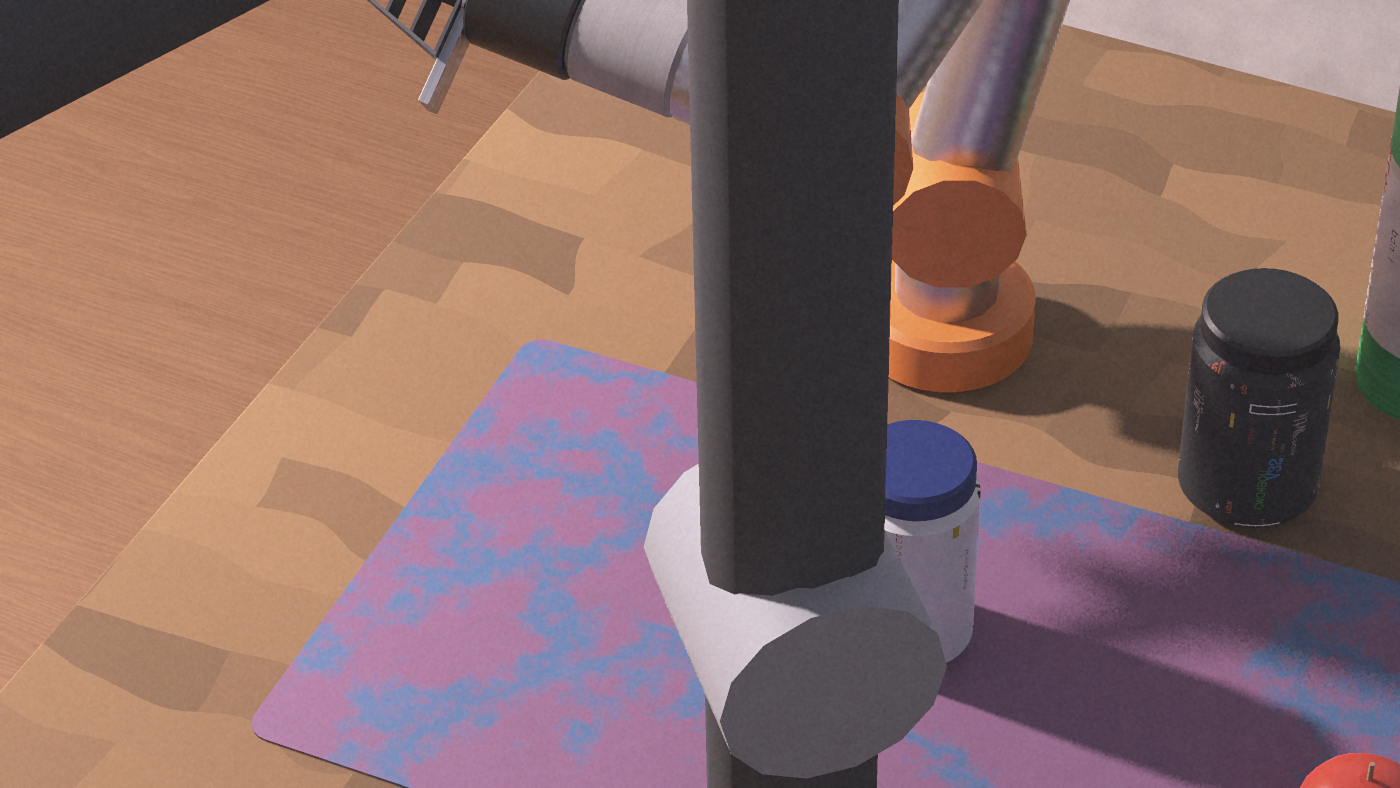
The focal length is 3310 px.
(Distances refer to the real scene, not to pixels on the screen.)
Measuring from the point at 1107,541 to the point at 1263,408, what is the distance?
0.358ft

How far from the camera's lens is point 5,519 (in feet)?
8.562

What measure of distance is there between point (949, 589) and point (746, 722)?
0.268m

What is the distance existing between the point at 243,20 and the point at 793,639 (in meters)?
1.943

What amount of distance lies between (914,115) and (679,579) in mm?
438

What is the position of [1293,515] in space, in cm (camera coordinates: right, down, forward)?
(29.5, 6.0, 164.3)

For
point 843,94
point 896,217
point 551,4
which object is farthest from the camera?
point 896,217

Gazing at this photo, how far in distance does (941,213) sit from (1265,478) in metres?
0.207

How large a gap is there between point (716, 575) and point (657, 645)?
0.993 ft

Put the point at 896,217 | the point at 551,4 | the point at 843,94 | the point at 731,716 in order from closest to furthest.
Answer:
the point at 843,94 < the point at 731,716 < the point at 551,4 < the point at 896,217

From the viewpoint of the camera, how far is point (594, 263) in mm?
1810

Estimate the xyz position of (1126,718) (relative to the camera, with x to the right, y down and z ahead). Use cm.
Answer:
(20.0, 15.3, 155.4)

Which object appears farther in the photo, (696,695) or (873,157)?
(696,695)

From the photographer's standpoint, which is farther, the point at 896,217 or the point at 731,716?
the point at 896,217

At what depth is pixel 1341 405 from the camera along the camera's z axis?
5.629 ft

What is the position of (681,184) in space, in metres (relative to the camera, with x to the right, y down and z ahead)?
(-0.010, -0.118, 1.861)

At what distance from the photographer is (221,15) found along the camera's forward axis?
1.029 m

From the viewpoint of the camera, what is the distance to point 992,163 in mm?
1648

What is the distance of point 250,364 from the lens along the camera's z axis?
8.997 ft

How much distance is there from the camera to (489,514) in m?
1.663

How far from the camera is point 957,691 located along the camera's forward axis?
61.76 inches

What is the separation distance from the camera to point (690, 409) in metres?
1.719

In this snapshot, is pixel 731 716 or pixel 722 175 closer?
pixel 722 175
